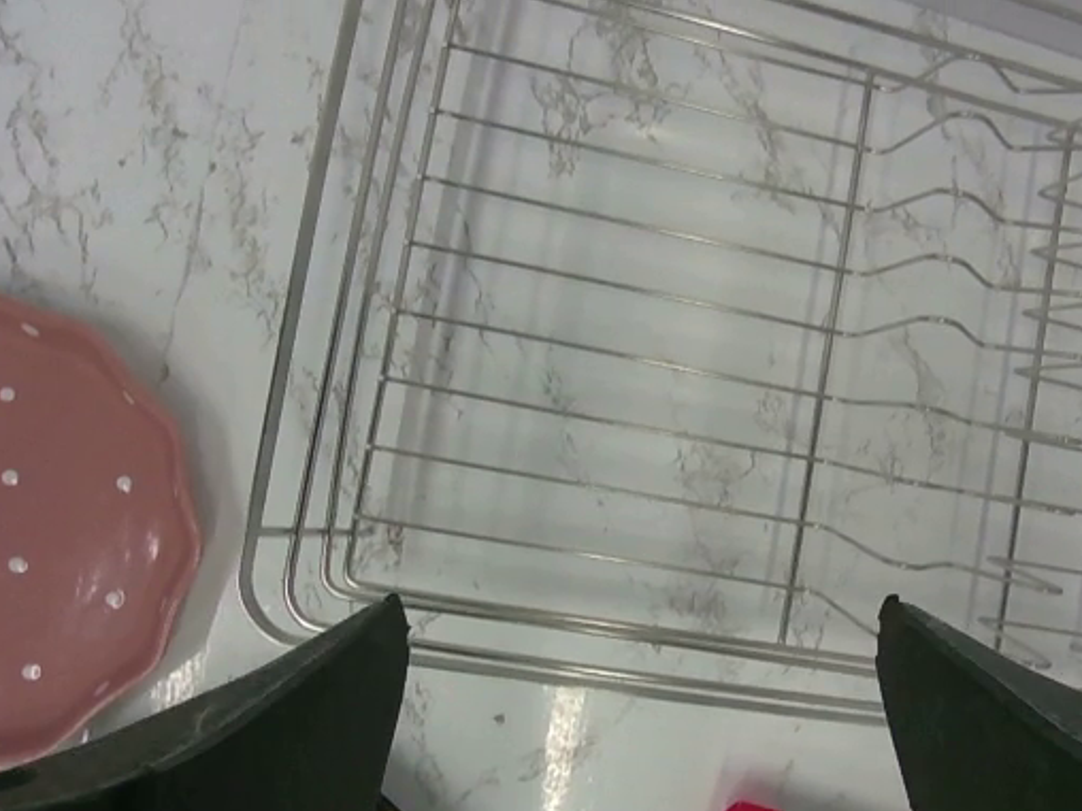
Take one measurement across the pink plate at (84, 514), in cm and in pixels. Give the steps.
Actual size ≈ 15.9 cm
Edges: (86, 326), (86, 720)
Size in the image = 720 - 326 = 394 px
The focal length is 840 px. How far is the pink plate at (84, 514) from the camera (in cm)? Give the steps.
Depth = focal length · actual size / size in the image = 840 · 15.9 / 394 = 33.9 cm
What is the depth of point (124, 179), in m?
0.361
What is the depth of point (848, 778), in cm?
40.9
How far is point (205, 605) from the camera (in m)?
0.361
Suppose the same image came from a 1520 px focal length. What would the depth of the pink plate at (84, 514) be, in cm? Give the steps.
Depth = focal length · actual size / size in the image = 1520 · 15.9 / 394 = 61.3 cm
